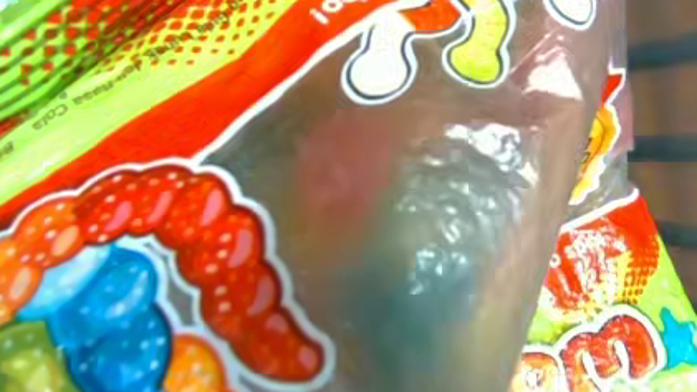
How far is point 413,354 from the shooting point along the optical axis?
0.064 metres

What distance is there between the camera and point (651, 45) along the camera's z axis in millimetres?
171

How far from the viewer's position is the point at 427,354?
65 mm

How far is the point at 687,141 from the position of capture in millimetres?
169

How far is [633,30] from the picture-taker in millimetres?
176

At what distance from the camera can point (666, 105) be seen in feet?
0.567

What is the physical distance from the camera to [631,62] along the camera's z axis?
180 mm

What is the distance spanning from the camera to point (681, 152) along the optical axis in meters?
0.173
